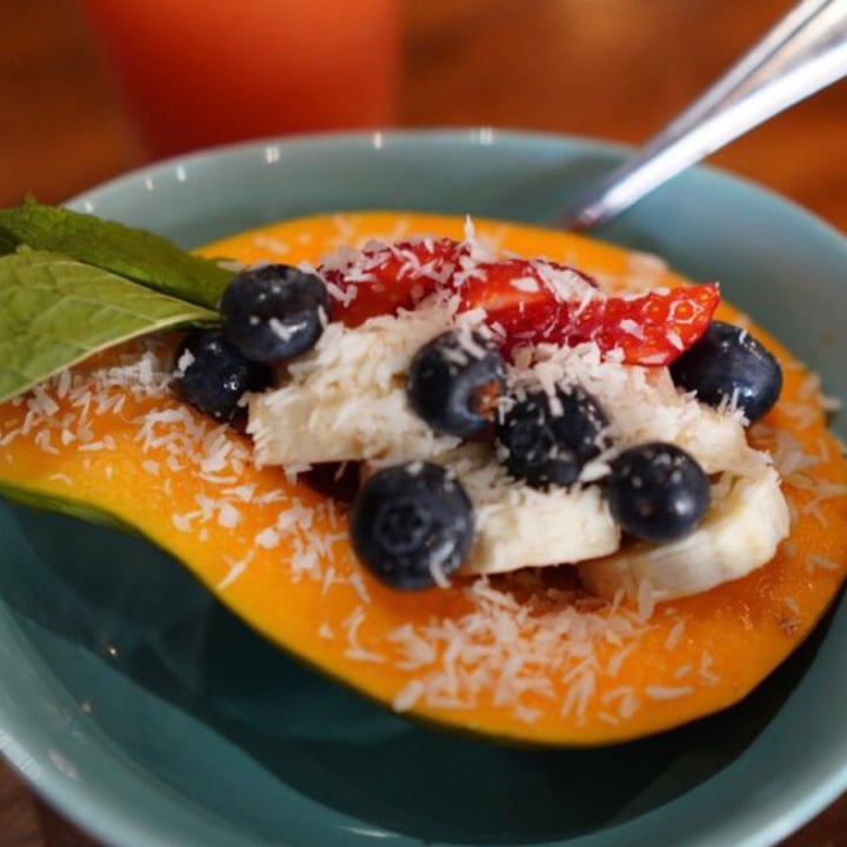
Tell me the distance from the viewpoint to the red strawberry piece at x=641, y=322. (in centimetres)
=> around 24.5 centimetres
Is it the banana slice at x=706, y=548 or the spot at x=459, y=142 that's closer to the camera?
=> the banana slice at x=706, y=548
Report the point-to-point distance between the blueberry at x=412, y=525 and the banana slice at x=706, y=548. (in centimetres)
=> around 3.9 centimetres
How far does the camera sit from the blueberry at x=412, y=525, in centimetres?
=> around 21.8 centimetres
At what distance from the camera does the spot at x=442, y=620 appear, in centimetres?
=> around 22.9 centimetres
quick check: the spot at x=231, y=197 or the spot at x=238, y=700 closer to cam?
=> the spot at x=238, y=700
